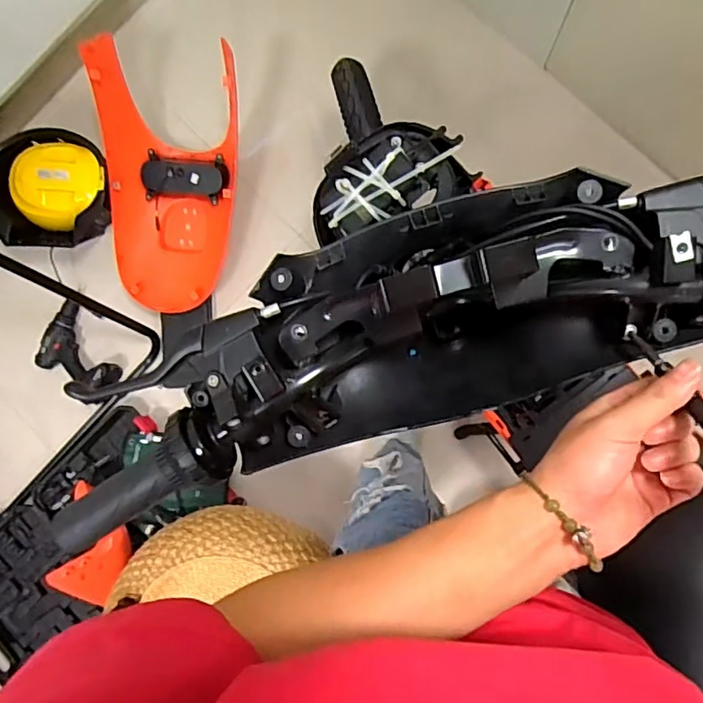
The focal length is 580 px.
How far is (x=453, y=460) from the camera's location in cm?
133.6

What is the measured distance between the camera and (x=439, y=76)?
1.391 metres

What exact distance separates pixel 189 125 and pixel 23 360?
726 mm

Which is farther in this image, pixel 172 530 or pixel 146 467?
pixel 172 530

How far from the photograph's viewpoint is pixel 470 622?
321 mm

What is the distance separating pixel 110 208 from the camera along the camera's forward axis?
4.231 feet

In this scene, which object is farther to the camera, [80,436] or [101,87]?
[80,436]

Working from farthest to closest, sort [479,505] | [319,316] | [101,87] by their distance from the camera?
[101,87], [319,316], [479,505]

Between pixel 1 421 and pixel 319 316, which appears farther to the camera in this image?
pixel 1 421

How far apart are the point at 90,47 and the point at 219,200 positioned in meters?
0.374

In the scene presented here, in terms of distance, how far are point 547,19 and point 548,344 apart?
1161 millimetres

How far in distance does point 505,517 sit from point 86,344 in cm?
125.3

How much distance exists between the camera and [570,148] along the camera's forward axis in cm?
124.3

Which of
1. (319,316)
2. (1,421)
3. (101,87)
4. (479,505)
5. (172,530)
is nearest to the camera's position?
(479,505)

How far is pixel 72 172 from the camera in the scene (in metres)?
1.245

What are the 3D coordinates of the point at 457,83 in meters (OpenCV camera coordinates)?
(0.249, -0.627, 1.358)

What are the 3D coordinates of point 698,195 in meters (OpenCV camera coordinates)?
(0.221, -0.099, 0.369)

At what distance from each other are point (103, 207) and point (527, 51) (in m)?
1.035

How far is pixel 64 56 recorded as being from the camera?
53.18 inches

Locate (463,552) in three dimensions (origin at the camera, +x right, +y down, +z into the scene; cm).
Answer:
(6.3, 11.4, 32.9)

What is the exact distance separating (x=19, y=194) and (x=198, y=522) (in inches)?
31.62

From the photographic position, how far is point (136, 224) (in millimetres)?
1318

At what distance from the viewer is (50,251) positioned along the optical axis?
4.260 feet
